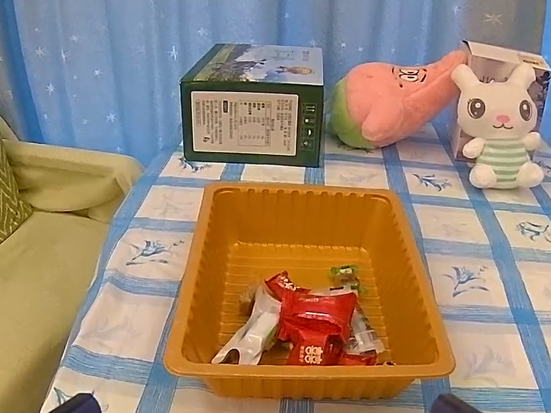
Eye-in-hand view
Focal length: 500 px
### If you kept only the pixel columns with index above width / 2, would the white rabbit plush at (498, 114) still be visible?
Yes.

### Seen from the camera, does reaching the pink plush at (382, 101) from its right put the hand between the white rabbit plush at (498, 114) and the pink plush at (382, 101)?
Yes.

